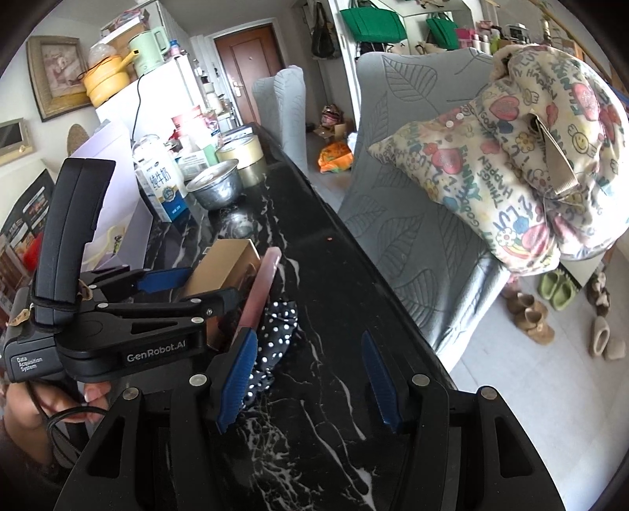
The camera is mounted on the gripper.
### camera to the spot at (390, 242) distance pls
approximately 39.8 cm

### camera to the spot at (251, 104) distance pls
approximately 310.9 cm

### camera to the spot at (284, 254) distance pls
approximately 25.3 cm

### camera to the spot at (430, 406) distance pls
approximately 6.0 cm

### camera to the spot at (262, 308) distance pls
approximately 20.1 cm

